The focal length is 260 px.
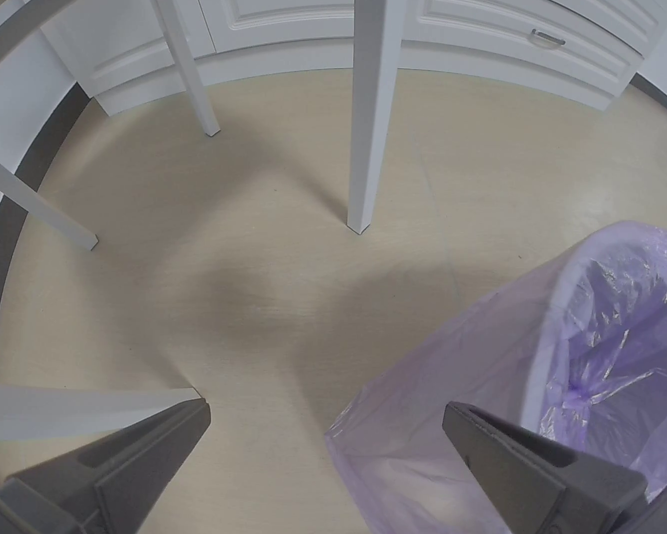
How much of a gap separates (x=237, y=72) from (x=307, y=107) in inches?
9.59

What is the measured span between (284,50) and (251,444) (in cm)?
75.9

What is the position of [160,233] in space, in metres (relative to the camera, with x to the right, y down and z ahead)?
(-0.292, -0.059, 0.385)

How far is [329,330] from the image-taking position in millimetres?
320

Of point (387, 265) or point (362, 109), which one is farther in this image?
point (387, 265)

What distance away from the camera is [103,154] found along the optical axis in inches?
19.00

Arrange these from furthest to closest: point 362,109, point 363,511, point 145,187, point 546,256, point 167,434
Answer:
1. point 145,187
2. point 546,256
3. point 363,511
4. point 362,109
5. point 167,434

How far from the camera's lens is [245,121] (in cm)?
48.1

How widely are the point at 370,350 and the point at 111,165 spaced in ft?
2.220

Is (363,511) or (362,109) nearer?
(362,109)

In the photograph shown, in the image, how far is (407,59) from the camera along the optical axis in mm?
531

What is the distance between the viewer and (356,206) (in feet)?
1.006

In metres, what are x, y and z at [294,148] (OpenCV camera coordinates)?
(-0.068, -0.214, 0.443)

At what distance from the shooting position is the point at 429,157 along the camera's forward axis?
1.413 feet

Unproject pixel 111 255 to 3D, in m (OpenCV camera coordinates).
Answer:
(-0.400, -0.026, 0.374)

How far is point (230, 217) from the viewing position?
0.390 m

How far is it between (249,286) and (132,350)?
210mm

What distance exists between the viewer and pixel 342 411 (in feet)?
0.918

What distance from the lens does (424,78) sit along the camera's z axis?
0.538 metres

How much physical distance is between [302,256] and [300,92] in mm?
408

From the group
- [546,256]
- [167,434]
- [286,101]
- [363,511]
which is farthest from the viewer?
[286,101]

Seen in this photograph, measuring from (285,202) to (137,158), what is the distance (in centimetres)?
39.1

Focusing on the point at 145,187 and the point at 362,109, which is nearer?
the point at 362,109
